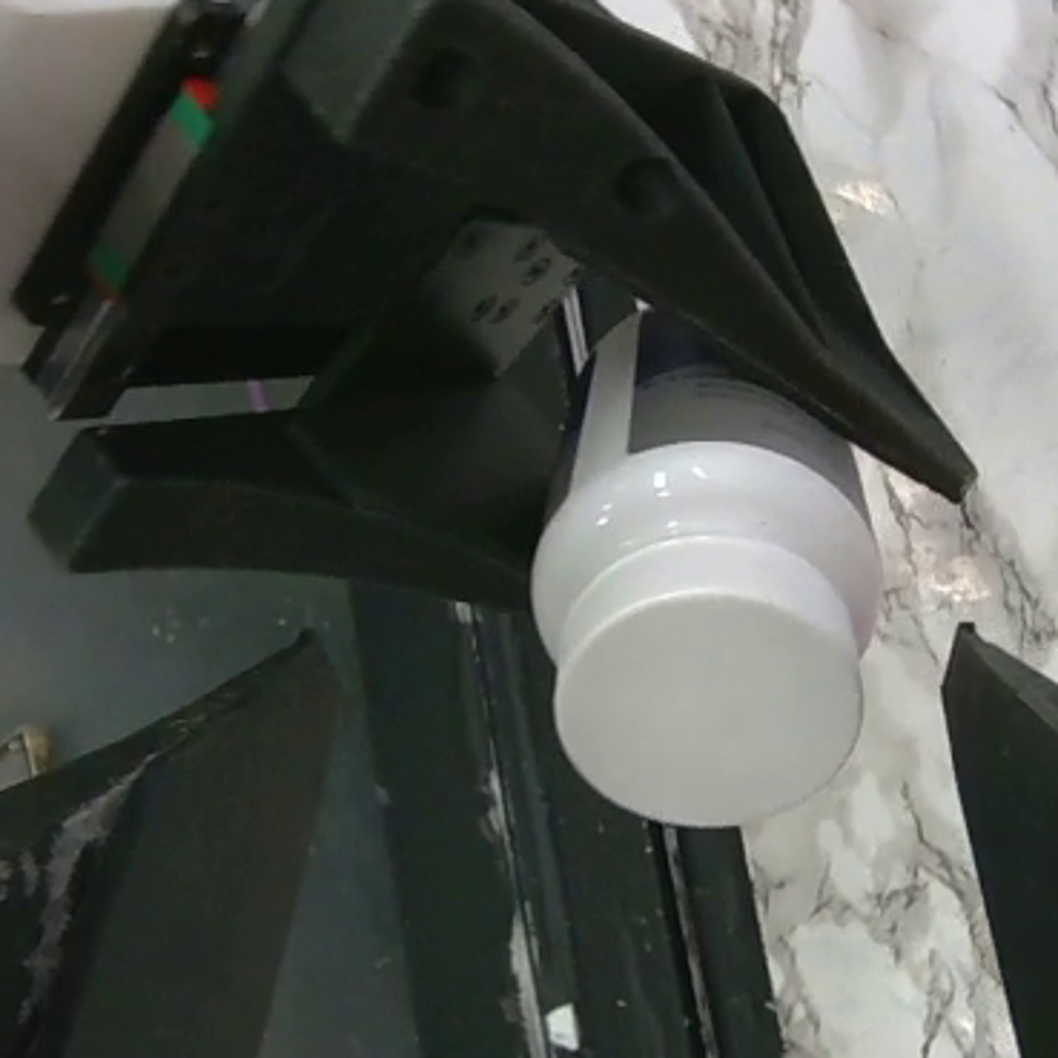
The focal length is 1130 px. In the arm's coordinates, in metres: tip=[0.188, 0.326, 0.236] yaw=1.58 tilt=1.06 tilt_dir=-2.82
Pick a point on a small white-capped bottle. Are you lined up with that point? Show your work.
Small white-capped bottle: pixel (706, 583)
Spot straight below the gripper: (638, 665)
Error right in the image ≈ 0.016 m
Error up in the image ≈ 0.010 m
Image right, in the arm's axes = (cos(yaw), sin(yaw)) = (cos(1.58), sin(1.58)) = (-0.009, 1.000)
Image up, in the arm's axes = (-sin(yaw), cos(yaw)) = (-1.000, -0.009)
Move = error right × image right + error up × image up = 0.016 × (-0.009, 1.000) + 0.010 × (-1.000, -0.009) = (-0.010, 0.016) m
Target = tip + move = (0.188, 0.326) + (-0.010, 0.016) = (0.178, 0.342) m
Length of the move = √((-0.010)² + 0.016²) = 0.019 m
Lined up (within 0.02 m)? 0.019 < 0.02, so yes
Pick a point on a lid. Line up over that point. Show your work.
Lid: pixel (712, 660)
Spot straight below the gripper: (638, 665)
Error right in the image ≈ 0.014 m
Error up in the image ≈ 0.001 m
Image right, in the arm's axes = (cos(yaw), sin(yaw)) = (cos(1.58), sin(1.58)) = (-0.009, 1.000)
Image up, in the arm's axes = (-sin(yaw), cos(yaw)) = (-1.000, -0.009)
Move = error right × image right + error up × image up = 0.014 × (-0.009, 1.000) + 0.001 × (-1.000, -0.009) = (-0.001, 0.014) m
Target = tip + move = (0.188, 0.326) + (-0.001, 0.014) = (0.187, 0.340) m
Length of the move = √((-0.001)² + 0.014²) = 0.014 m
Lined up already (within 0.02 m)? 0.014 < 0.02, so yes
